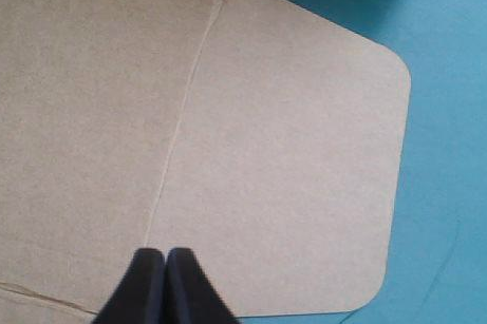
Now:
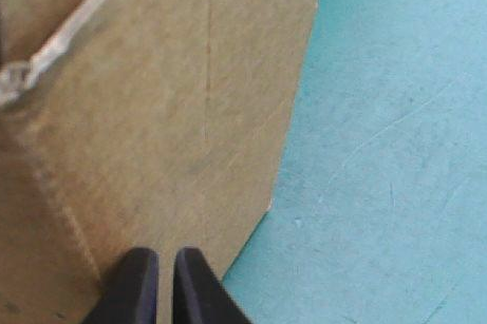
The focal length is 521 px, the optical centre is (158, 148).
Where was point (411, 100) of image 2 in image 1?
out of view
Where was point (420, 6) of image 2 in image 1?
out of view
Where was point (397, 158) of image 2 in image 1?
out of view
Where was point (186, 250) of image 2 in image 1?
on the gripper
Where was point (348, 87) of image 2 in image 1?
out of view
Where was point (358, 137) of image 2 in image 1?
out of view
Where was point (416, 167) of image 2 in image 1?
out of view
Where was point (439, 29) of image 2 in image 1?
out of view
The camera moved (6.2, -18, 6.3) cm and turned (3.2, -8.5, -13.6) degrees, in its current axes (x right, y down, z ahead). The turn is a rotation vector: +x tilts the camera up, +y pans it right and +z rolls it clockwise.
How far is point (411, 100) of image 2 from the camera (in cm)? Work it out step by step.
Match in image 1: out of view, so can't triangulate
Depth ≈ 27.7 cm
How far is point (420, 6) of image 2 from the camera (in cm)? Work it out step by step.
Match in image 1: out of view, so can't triangulate
Depth ≈ 30.4 cm
